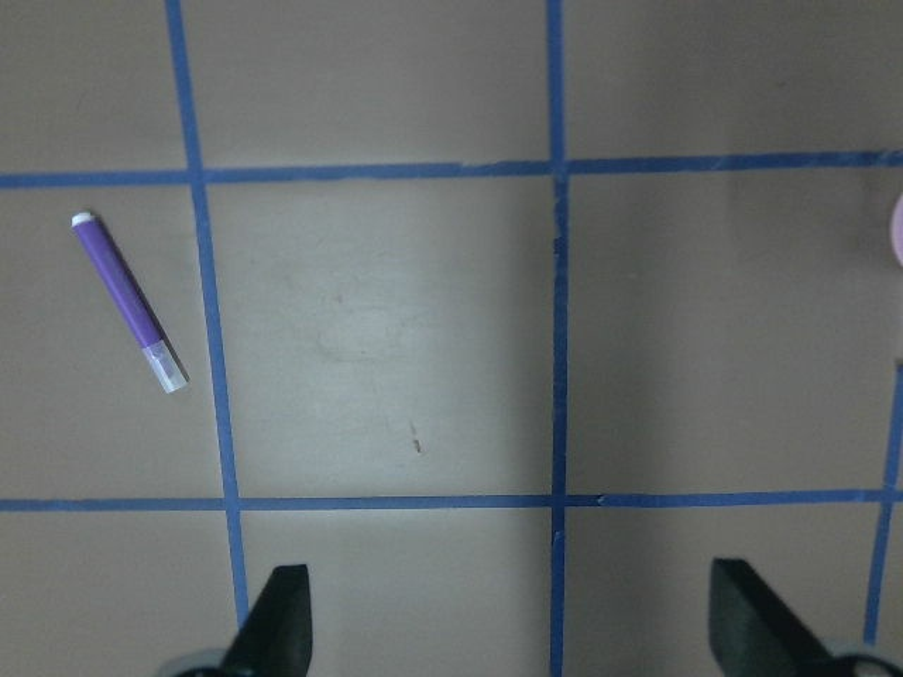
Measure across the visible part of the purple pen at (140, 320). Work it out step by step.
True size ≈ 13.3 cm
Edges: (80, 214), (179, 388)
Apparent size = √((179 - 80)² + (388 - 214)²) = 200 px
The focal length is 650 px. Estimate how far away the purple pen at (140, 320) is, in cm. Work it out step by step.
Distance = focal length × true size / apparent size = 650 × 13.3 / 200 = 43.2 cm
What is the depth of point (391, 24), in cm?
41.2
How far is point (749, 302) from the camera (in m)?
0.448
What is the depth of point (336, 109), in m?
0.424
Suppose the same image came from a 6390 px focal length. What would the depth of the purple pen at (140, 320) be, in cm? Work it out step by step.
Distance = focal length × true size / apparent size = 6390 × 13.3 / 200 = 424.9 cm
